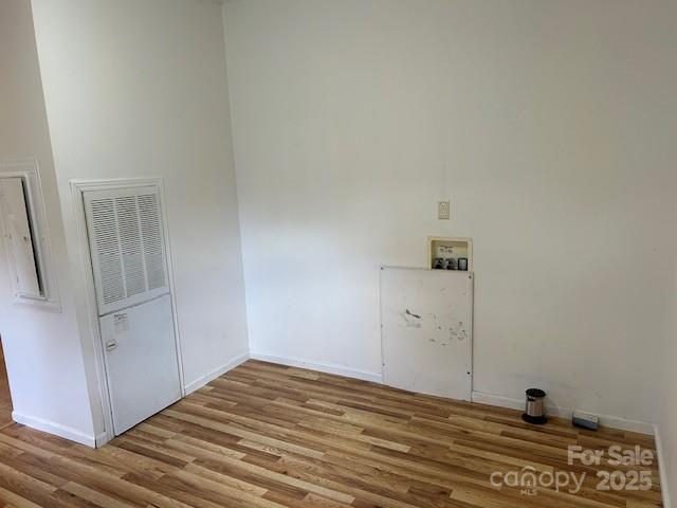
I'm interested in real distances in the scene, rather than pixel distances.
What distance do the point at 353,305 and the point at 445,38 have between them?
6.21 ft

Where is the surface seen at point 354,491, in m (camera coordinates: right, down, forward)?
(0.08, 1.19, 2.39)

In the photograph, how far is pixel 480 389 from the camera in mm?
3184

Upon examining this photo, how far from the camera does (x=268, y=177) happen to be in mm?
3703

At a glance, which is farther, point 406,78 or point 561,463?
point 406,78

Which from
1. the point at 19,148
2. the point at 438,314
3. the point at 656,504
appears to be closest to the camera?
the point at 656,504

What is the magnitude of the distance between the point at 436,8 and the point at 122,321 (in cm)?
273

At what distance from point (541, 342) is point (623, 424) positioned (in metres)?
0.64

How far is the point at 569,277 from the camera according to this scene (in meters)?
2.80

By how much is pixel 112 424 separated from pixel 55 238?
1193 millimetres

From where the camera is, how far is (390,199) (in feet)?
10.7

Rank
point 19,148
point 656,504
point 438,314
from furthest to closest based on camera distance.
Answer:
point 438,314, point 19,148, point 656,504

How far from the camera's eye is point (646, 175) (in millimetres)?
2523

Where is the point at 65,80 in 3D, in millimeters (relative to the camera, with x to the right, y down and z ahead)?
(-1496, -946, 2604)

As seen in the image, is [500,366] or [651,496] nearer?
[651,496]

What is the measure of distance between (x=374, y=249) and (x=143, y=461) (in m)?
1.95

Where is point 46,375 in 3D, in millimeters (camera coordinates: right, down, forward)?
(-1838, 761, 2990)

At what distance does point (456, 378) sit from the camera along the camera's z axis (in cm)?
323

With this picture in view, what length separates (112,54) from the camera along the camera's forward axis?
285 centimetres

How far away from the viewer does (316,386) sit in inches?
140

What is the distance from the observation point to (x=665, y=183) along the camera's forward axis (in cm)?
249

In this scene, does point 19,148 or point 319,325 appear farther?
point 319,325

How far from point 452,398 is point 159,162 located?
8.36 ft
